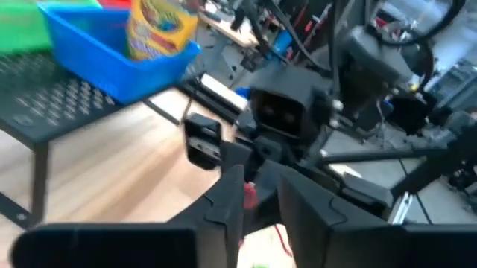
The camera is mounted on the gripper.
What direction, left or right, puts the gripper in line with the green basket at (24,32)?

left

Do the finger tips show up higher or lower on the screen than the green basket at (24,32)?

lower

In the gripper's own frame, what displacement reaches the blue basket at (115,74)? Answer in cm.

13.6 centimeters left / 3.2 centimeters up / 15.0 centimeters forward

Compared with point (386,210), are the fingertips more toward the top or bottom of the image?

top

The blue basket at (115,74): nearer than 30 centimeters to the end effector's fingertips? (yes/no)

yes

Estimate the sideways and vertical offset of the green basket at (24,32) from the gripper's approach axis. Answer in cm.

22.4 centimeters left / 7.1 centimeters up

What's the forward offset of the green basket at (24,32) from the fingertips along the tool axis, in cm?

approximately 16.0 centimeters

